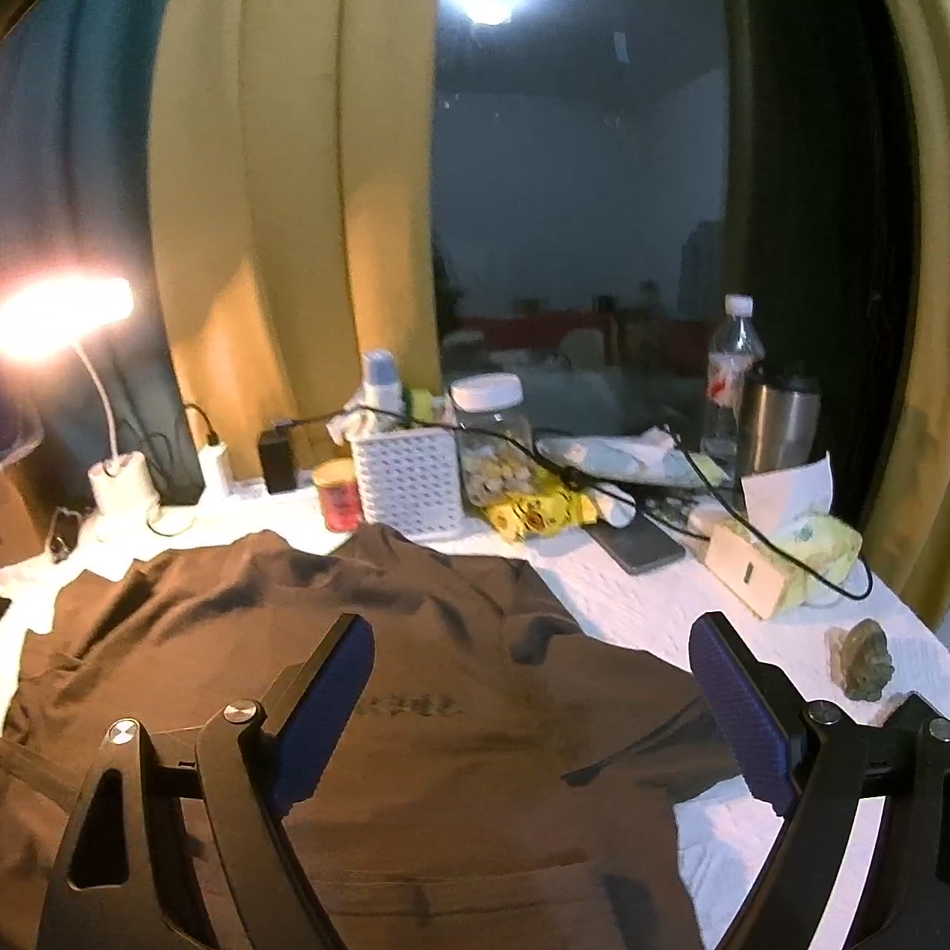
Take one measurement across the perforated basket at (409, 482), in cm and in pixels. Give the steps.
True size ≈ 9.5 cm
Opposite edges: (359, 491), (459, 479)
Size in the image = sqrt((459 - 359)^2 + (491 - 479)^2) = 101 px
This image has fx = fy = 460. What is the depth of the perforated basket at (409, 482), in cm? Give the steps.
Depth = focal length * true size / size in the image = 460 * 9.5 / 101 = 43.3 cm
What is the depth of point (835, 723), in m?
0.063
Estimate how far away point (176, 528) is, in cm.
43.7
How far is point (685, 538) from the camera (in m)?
0.435
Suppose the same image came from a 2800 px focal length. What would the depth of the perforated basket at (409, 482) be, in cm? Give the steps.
Depth = focal length * true size / size in the image = 2800 * 9.5 / 101 = 263.4 cm
